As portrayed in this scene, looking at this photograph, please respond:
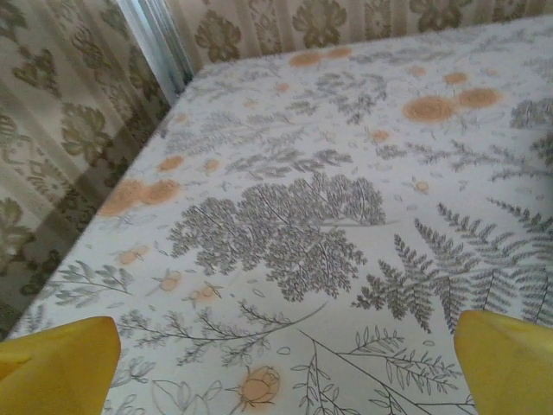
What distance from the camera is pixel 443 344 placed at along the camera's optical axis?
16.0cm

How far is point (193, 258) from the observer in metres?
0.232

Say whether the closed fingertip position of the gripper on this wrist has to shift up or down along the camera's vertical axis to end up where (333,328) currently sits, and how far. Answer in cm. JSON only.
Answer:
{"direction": "down", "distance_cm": 3.0}

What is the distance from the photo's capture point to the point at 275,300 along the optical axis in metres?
0.197

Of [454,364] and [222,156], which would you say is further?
[222,156]

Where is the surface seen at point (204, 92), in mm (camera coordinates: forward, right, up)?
(407, -91, 139)

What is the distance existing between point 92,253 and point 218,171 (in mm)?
119

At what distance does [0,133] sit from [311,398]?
32.3cm

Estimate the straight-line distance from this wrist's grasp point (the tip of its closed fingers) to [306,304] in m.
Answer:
0.100

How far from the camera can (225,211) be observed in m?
0.257

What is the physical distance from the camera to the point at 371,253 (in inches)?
8.01

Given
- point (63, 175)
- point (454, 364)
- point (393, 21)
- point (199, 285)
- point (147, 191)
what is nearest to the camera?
point (454, 364)

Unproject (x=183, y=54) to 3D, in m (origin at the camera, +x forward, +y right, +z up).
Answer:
(0.483, -0.138, 0.221)

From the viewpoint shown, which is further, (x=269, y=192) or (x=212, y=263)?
(x=269, y=192)

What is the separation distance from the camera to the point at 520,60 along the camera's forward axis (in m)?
0.305

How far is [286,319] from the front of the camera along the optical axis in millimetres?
187

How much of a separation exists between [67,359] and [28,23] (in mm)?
360

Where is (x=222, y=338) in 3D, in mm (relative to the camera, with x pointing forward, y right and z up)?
(188, -32, -73)

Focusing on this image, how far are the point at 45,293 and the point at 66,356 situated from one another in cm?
20.9

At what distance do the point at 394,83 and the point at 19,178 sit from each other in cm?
36.0

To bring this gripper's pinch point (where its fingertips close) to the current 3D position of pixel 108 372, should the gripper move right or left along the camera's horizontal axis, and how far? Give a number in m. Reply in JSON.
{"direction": "left", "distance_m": 0.048}

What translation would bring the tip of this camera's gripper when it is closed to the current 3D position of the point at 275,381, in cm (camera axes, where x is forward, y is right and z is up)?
(7.3, -0.4, -5.2)

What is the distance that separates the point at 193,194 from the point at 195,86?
0.682 feet

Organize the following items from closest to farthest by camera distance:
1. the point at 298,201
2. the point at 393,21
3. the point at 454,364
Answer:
the point at 454,364 < the point at 298,201 < the point at 393,21

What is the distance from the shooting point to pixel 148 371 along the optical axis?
18.4cm

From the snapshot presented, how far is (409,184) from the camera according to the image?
9.21 inches

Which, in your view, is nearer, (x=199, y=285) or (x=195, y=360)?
(x=195, y=360)
